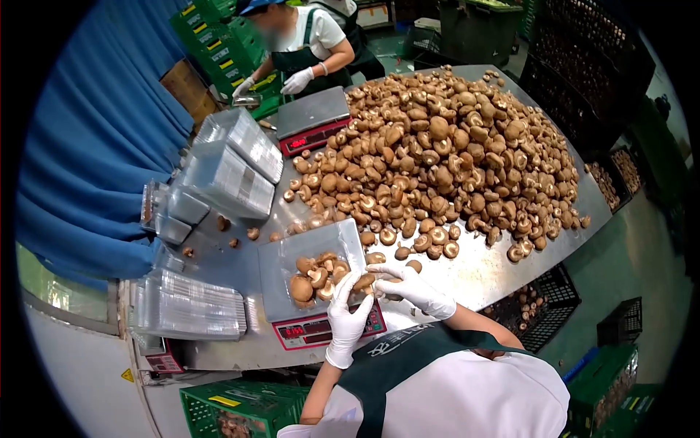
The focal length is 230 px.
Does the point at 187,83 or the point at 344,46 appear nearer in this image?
the point at 344,46

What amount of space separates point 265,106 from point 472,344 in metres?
1.80

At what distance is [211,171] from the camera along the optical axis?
1.656 ft

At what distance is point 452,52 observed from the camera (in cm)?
204.6

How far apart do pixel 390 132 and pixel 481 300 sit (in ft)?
1.78

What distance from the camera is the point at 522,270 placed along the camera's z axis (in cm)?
54.0

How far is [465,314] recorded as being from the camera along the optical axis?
14.09 inches

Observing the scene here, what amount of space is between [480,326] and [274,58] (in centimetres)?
124.5

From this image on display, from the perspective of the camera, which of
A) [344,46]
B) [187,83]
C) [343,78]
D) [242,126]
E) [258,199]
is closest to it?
[242,126]

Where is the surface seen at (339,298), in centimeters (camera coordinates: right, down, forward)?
(-3.1, 12.7, 37.2)

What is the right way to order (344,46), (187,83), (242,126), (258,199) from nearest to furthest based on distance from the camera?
1. (242,126)
2. (258,199)
3. (344,46)
4. (187,83)

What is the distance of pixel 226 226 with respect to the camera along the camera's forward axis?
2.575 ft

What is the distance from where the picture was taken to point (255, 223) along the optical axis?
0.78m

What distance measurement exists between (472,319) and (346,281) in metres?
0.25

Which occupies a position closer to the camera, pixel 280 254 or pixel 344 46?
pixel 280 254

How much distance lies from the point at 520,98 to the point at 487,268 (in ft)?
3.12

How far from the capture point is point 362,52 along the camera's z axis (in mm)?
1295

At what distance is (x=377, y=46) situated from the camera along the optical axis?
2436 mm

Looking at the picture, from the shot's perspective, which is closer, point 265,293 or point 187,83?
point 265,293

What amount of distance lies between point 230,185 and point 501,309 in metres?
1.27

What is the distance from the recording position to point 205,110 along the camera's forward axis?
4.276 ft

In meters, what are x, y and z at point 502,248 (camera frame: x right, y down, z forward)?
(0.443, 0.074, 0.580)

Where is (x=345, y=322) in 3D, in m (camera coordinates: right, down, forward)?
(-0.021, 0.167, 0.356)
